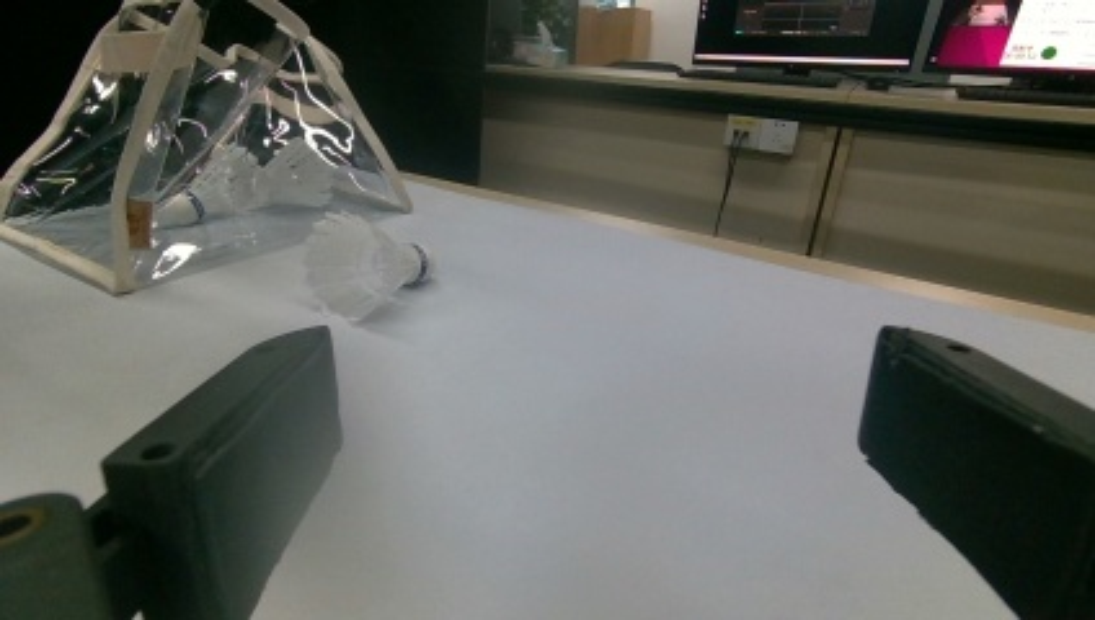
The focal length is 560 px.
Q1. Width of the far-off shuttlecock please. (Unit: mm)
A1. 58 mm.

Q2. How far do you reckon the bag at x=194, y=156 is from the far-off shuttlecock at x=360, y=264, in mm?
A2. 154 mm.

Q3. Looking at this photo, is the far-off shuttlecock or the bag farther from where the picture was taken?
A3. The bag.

